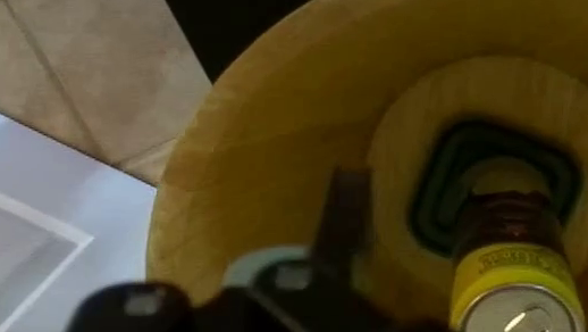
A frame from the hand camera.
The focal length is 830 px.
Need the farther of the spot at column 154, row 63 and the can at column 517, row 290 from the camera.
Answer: The more distant is the spot at column 154, row 63.
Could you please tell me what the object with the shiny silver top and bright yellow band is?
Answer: A can
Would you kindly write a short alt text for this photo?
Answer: A dim view from above of a yellow-banded can over a round wooden surface, with dark gripper parts at the bottom edge.
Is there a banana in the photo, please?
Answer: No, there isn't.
